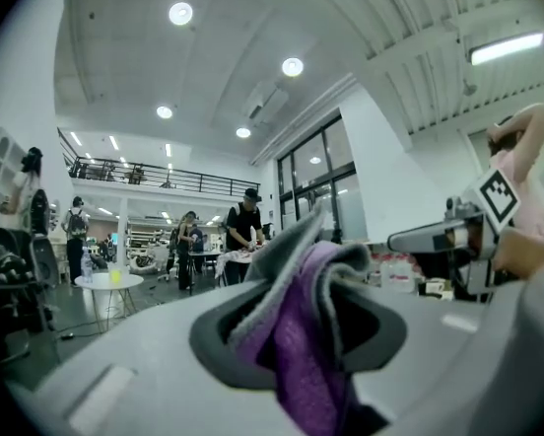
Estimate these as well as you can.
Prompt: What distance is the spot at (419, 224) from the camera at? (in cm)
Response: about 194.5 cm

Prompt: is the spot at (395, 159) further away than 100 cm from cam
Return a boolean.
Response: true

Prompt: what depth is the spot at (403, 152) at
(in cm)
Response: about 210.6 cm

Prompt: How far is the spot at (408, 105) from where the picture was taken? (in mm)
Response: about 1270 mm

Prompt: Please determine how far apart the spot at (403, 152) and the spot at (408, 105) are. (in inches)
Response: about 43.5 in

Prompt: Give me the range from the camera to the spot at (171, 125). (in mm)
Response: about 4825 mm

